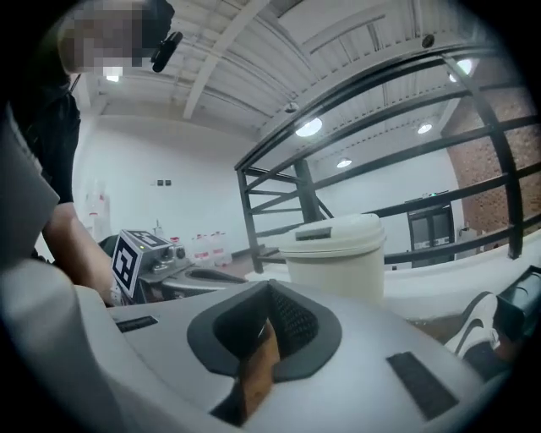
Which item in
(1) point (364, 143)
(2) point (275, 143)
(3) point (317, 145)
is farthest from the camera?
(1) point (364, 143)

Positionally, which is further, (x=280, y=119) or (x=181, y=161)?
(x=280, y=119)

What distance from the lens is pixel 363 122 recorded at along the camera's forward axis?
0.418 metres

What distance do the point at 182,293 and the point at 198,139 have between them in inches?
125.06

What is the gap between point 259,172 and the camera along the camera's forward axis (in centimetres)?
123.8

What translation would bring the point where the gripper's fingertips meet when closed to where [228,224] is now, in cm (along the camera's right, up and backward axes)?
(-81.7, -14.0, -237.0)

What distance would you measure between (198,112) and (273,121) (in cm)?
198.8

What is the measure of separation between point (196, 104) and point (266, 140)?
2.900 m

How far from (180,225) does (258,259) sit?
1.641 meters

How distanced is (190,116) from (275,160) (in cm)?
272.3

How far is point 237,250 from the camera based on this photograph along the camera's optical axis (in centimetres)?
247.3

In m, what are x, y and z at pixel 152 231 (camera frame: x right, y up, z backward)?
(-1.828, -0.257, -1.575)

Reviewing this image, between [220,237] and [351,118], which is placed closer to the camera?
[220,237]

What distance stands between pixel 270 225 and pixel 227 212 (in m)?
1.153

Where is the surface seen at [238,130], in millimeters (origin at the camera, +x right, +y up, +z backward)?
(-862, 2323, -3115)

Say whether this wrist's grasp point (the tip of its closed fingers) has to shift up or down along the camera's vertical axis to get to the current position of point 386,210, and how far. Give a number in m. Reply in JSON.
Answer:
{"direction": "up", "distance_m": 0.072}

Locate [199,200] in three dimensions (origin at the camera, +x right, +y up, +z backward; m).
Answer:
(-1.300, 0.275, -2.196)

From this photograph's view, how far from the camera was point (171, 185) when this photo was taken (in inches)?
74.71

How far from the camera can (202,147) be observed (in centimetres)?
238.7

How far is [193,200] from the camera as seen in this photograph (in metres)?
2.115

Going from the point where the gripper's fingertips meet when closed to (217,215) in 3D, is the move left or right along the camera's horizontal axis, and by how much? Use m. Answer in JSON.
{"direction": "left", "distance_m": 1.003}

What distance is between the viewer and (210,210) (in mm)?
2300

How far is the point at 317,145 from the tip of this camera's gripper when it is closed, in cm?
68.0

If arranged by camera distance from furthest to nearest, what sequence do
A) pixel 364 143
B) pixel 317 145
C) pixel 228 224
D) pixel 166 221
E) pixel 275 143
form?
pixel 364 143 > pixel 228 224 > pixel 166 221 > pixel 275 143 > pixel 317 145

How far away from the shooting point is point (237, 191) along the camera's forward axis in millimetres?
2777

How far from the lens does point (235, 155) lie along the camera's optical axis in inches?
115.62
